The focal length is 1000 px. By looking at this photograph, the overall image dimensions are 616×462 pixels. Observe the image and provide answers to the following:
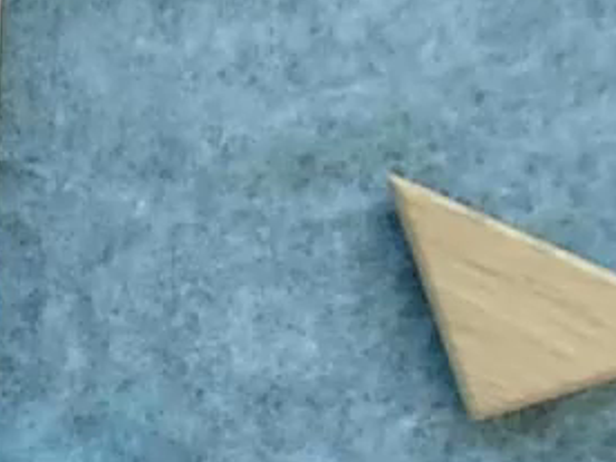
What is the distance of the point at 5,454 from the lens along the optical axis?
13.7 cm

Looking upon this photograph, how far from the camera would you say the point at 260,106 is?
14.8 centimetres

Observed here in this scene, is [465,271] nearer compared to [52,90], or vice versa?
[465,271]

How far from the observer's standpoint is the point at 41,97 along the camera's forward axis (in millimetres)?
153

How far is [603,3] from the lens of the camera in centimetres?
14.9

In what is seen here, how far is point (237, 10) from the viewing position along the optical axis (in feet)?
0.503

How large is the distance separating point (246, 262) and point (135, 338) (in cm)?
1.9

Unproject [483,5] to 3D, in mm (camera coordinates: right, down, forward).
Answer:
(24, -31, 150)

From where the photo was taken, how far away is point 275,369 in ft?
0.452

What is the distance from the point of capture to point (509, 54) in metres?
0.147

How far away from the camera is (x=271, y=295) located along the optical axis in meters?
0.141

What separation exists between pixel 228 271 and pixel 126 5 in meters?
0.045

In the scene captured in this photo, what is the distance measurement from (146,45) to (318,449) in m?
0.065

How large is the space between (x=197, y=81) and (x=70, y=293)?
36 millimetres

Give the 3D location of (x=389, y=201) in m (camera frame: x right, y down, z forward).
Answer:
(0.011, -0.004, 0.143)

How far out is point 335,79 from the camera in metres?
0.148

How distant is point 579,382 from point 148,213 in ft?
0.206

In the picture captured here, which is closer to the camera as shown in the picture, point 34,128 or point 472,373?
point 472,373

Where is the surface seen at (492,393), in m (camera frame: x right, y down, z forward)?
(0.023, 0.021, 0.129)
